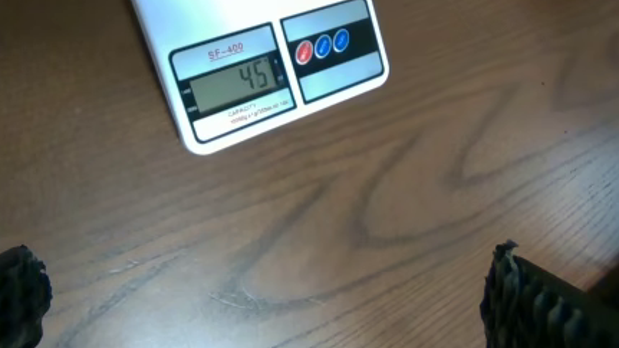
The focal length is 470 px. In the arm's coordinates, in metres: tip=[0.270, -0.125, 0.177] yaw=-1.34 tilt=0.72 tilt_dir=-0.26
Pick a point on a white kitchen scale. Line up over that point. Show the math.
White kitchen scale: pixel (257, 17)
Spot straight below the gripper: (142, 223)
Offset right in the image: about 0.057 m
Offset up in the image: about 0.122 m
Image right, in the arm's axes = (cos(yaw), sin(yaw)) = (cos(-1.34), sin(-1.34)) = (0.229, -0.973)
Image up, in the arm's axes = (-sin(yaw), cos(yaw)) = (0.973, 0.229)
Move = offset right * image right + offset up * image up = 0.057 * (0.229, -0.973) + 0.122 * (0.973, 0.229) = (0.132, -0.028) m
New position = tip + move = (0.270, -0.125) + (0.132, -0.028) = (0.402, -0.153) m
Length of the move = sqrt(0.132^2 + (-0.028)^2) = 0.135 m
Lined up before the move (within 0.02 m)? 0.135 >= 0.02, so no
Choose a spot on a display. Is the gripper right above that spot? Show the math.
Display: pixel (234, 82)
Spot straight below the gripper: (142, 223)
Offset right in the image: about 0.046 m
Offset up in the image: about 0.082 m
Image right, in the arm's axes = (cos(yaw), sin(yaw)) = (cos(-1.34), sin(-1.34)) = (0.229, -0.973)
Image up, in the arm's axes = (-sin(yaw), cos(yaw)) = (0.973, 0.229)
Move = offset right * image right + offset up * image up = 0.046 * (0.229, -0.973) + 0.082 * (0.973, 0.229) = (0.090, -0.026) m
New position = tip + move = (0.270, -0.125) + (0.090, -0.026) = (0.360, -0.151) m
Length of the move = sqrt(0.090^2 + (-0.026)^2) = 0.094 m
Lined up (within 0.02 m)? 0.094 >= 0.02, so no
